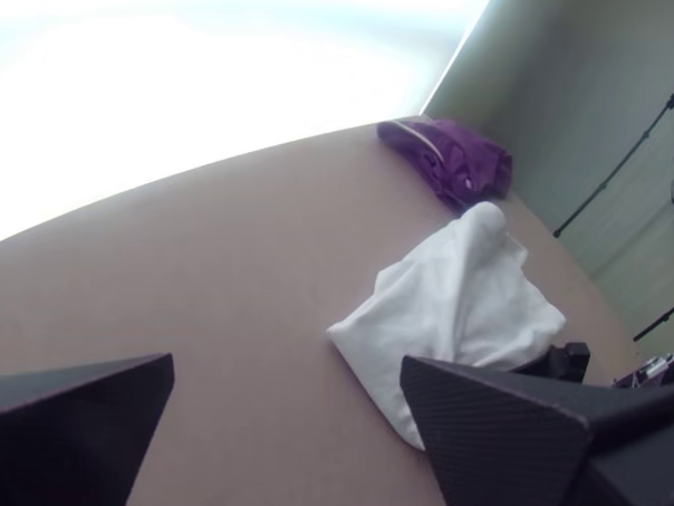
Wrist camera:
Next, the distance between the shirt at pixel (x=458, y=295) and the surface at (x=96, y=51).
About 50.7 centimetres
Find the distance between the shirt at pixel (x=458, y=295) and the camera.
About 38.7 centimetres
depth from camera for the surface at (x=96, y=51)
About 35.6 centimetres
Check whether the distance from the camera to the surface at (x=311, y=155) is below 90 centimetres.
Yes
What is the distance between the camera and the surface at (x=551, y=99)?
About 155.8 centimetres
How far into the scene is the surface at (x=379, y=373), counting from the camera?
About 34.2 centimetres
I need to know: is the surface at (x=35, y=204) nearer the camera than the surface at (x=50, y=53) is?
No
